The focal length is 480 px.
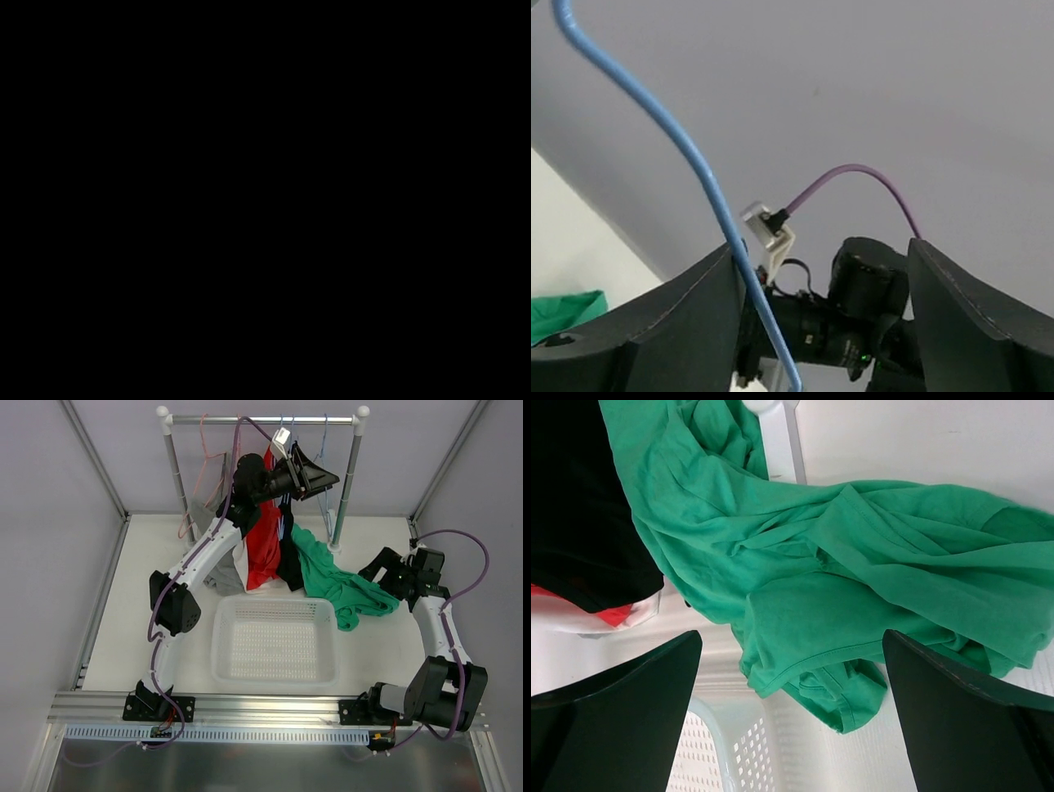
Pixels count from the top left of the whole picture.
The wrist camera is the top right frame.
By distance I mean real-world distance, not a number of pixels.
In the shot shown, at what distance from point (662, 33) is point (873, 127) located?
0.29 meters

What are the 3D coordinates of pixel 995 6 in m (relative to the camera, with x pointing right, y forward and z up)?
(0.232, 0.520, 0.217)

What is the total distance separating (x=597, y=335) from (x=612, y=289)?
23.37 inches

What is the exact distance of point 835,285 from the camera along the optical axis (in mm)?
413

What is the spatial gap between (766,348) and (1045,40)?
0.46 meters

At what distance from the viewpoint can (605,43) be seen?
24.54 inches

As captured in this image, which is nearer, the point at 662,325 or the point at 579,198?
the point at 662,325

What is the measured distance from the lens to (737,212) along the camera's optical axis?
0.70 m

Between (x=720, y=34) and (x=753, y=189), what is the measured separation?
0.702 feet

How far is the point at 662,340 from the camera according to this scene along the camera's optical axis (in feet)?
0.26

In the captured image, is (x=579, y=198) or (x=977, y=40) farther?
(x=579, y=198)

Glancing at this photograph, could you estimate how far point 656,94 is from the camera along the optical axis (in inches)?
25.27

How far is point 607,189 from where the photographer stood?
0.72 m

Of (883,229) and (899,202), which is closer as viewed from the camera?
(899,202)

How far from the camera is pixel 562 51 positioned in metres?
0.64

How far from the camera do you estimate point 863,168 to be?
62.5cm

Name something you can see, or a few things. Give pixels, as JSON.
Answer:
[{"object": "thin light-blue wire hanger", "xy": [672, 124]}]

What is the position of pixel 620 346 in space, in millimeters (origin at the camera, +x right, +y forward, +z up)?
(-24, 67, -21)
